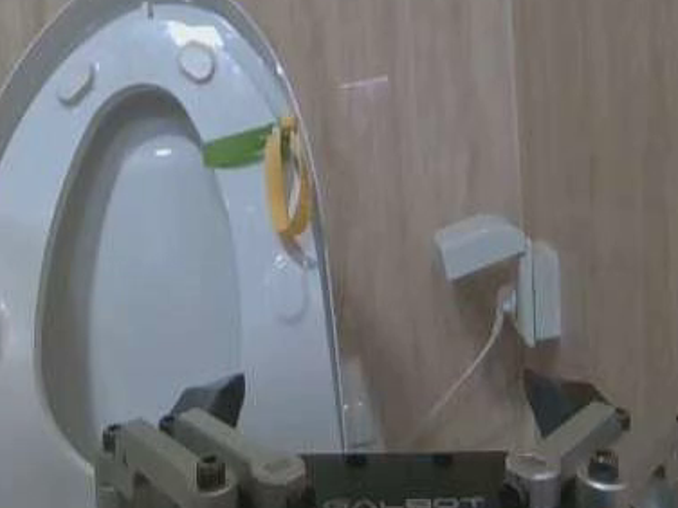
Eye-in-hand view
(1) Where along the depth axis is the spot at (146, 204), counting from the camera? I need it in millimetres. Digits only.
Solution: 647
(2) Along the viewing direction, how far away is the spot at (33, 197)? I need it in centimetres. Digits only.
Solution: 60.7
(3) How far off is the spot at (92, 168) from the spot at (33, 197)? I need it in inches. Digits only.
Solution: 2.4
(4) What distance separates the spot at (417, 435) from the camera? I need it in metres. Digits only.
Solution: 0.948
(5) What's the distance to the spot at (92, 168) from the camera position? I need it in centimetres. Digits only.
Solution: 63.1
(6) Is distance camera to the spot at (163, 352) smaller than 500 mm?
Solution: no
